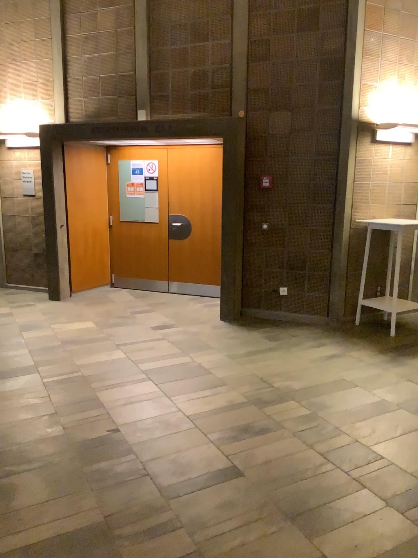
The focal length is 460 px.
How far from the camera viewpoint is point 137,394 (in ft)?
11.1

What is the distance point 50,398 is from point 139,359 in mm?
941

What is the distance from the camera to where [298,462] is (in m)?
2.59

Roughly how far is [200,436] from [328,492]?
838 millimetres

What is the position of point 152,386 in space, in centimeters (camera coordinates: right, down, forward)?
(-43, 86, 354)

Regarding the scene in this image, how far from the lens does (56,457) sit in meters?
2.59

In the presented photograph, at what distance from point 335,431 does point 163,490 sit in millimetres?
1191

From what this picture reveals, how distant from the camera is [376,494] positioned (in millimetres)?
2322

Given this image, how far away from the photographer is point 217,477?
2.44 m

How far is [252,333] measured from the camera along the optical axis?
487 centimetres

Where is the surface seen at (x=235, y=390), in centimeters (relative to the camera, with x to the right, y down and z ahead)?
(20, 89, 350)

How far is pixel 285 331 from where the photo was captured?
4949mm

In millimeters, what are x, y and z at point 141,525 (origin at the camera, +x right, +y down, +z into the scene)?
(-302, 1143, 2094)

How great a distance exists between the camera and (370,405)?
329 cm

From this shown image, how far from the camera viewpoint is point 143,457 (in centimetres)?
260

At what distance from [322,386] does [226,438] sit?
1.10m
